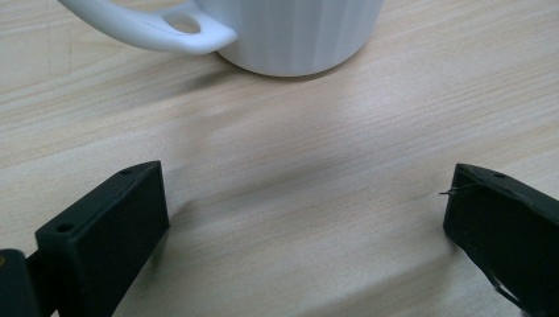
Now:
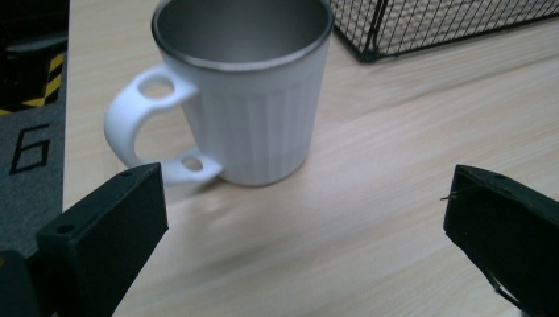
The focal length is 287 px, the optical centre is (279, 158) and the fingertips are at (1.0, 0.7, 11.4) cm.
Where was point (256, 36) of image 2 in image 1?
out of view
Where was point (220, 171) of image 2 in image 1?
[232, 39]
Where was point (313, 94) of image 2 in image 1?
out of view
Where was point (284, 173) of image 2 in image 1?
[335, 61]
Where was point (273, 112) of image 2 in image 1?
out of view
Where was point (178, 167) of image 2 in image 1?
[157, 22]
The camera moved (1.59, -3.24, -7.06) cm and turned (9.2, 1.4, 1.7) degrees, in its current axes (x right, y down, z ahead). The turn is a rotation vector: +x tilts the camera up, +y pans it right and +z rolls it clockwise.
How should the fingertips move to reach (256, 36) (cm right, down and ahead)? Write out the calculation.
Match in image 1: out of view, so can't triangulate
Depth ≈ 16.5 cm
Right of the camera = (x − centre x) × depth / focal length = (256 − 279) × 16.5 / 287 = -1.3 cm
Down from the camera = (y − centre y) × depth / focal length = (36 − 158) × 16.5 / 287 = -7.0 cm
Offset = (right, down, depth) − fingertips = (-1.3, -7.0, 16.5) − (1.0, 0.7, 11.4) = (-2.3, -7.7, 5.1) cm
Would closing now pinch that exact spot? no
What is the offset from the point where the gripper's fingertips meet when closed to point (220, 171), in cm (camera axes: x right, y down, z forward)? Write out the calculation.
Match in image 1: (232, 39)
Lens distortion: small
With the camera's turn undone = (232, 39) rotated by (-9.2, -1.4, -1.7) degrees = (225, 91)
Disparity in y = 91 − 171 = -80 px
Pixels from centre = 91 − 158 = -67 px
Depth = (focal length × move down − pixels from centre × move ahead) / disparity = (287 × (-3.24) − (-67) × (-7.06)) / (-80) = (-929.88 − 473.02) / (-80) = -1402.9 / (-80) = 17.5 cm
Right of the camera = (x − centre x) × depth / focal length = (220 − 279) × 17.5 / 287 = -3.6 cm
Down from the camera = (y − centre y) × depth / focal length = (171 − 158) × 17.5 / 287 = 0.8 cm
Offset = (right, down, depth) − fingertips = (-3.6, 0.8, 17.5) − (1.0, 0.7, 11.4) = (-4.6, 0.1, 6.1) cm
Would closing now pinch that exact spot? no
